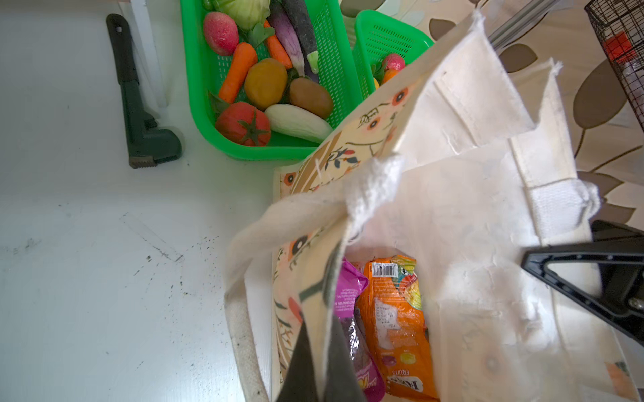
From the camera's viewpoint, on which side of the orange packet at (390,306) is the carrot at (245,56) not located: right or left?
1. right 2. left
1
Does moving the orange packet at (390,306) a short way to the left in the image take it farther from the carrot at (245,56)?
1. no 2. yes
1
